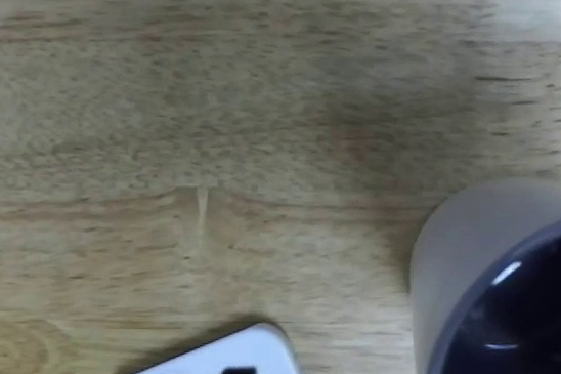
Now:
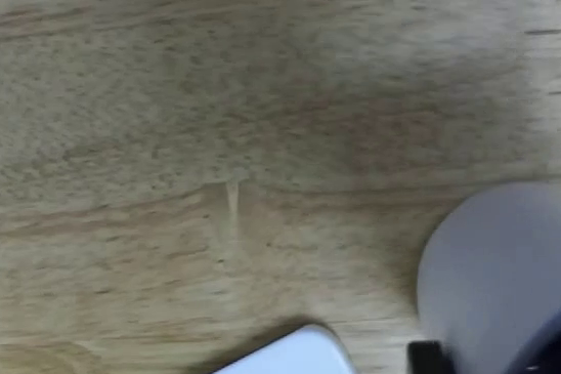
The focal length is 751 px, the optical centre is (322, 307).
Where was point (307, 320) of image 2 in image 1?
[260, 318]
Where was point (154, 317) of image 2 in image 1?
[122, 303]
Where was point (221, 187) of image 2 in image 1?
[192, 191]
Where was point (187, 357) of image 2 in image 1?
[149, 342]
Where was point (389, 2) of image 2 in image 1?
[356, 40]
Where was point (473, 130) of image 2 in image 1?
[422, 160]
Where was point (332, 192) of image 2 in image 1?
[292, 204]
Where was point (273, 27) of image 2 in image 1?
[250, 52]
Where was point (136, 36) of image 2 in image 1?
[126, 49]
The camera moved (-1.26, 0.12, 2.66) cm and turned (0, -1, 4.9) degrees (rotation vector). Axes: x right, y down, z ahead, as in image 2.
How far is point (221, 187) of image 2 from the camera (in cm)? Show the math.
Match in image 1: (192, 191)
Lens distortion: small
Without the rotation = (192, 191) rotated by (0, 1, -4.9) degrees = (196, 202)
Parallax in x = 196 - 221 = -25 px
Pixels from centre = 196 - 322 = -126 px
Depth = (focal length * move right - pixels from centre * move ahead) / parallax = (751 * (-1.26) - (-126) * 2.66) / (-25) = (-946.26 - (-335.16)) / (-25) = -611.1 / (-25) = 24.4 cm
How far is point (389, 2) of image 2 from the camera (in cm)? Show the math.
Match in image 1: (356, 40)
Lens distortion: small
Without the rotation = (356, 40) rotated by (0, 1, -4.9) degrees = (346, 37)
Parallax in x = 346 - 389 = -43 px
Pixels from centre = 346 - 322 = 24 px
Depth = (focal length * move right - pixels from centre * move ahead) / parallax = (751 * (-1.26) - 24 * 2.66) / (-43) = (-946.26 - 63.84) / (-43) = -1010.1 / (-43) = 23.5 cm
